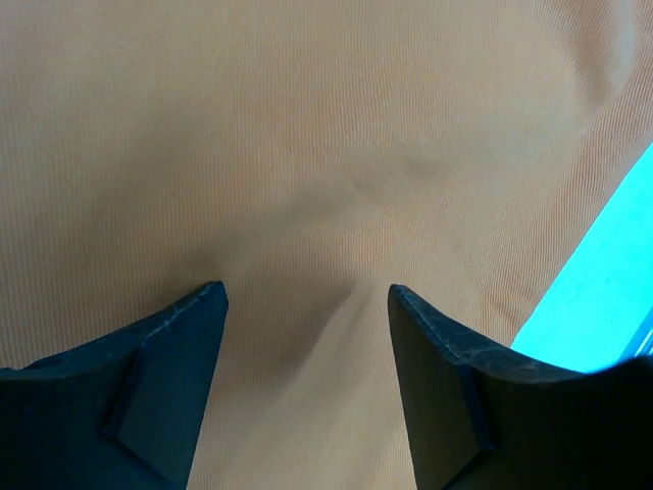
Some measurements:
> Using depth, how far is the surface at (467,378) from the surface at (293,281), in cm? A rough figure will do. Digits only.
9
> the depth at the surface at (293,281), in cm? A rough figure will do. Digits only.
16
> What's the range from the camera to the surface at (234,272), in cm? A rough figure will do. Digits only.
15
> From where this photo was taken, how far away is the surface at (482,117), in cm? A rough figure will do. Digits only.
17
